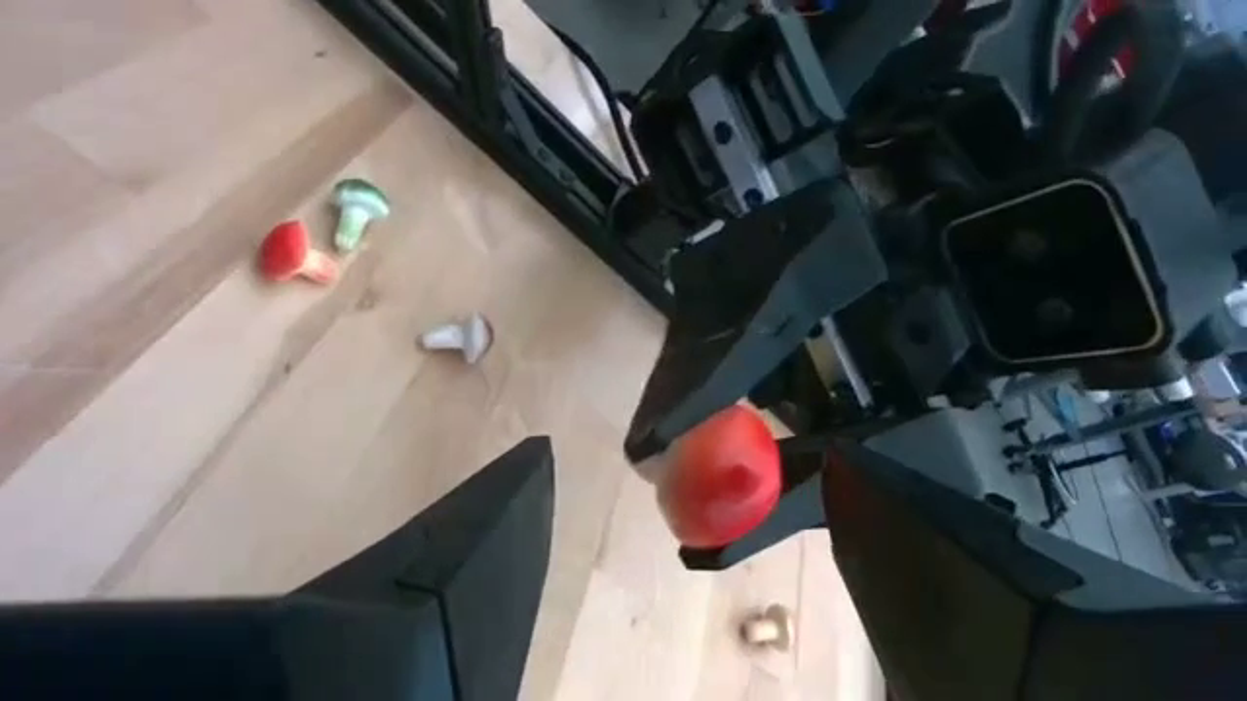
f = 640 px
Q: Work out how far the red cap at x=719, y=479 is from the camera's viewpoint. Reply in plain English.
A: From the lens, the red cap at x=719, y=479 is about 12 cm away.
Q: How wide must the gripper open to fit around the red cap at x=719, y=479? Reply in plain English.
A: Edge to edge, the red cap at x=719, y=479 spans 3 cm.
